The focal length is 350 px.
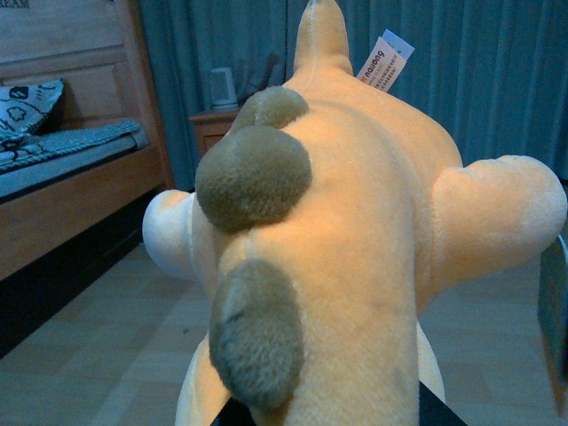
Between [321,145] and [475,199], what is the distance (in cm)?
6.6

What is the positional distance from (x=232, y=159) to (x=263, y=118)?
0.022 m

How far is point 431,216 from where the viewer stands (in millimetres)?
117

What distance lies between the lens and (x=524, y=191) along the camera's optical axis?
0.120 meters

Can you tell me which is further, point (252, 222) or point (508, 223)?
point (508, 223)

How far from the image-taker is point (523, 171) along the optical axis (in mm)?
126

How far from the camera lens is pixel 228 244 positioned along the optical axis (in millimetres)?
76

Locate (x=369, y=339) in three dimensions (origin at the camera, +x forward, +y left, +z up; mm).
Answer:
(69, -17, -24)

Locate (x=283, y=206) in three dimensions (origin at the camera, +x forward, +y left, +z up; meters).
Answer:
(0.071, 0.000, 0.002)

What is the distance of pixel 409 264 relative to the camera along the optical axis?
0.263ft

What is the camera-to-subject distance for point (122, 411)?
76.7 centimetres

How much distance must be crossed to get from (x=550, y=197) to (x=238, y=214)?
115 millimetres

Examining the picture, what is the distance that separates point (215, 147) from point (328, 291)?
0.123 ft

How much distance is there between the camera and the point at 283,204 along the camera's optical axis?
0.232 feet

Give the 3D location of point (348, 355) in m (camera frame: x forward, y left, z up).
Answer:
(0.066, -0.012, -0.026)

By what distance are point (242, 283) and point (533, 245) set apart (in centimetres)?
11.3

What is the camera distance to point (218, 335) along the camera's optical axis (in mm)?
64

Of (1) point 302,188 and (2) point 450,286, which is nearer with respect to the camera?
(1) point 302,188

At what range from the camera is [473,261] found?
0.397 ft

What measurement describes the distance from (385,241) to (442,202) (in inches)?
2.13
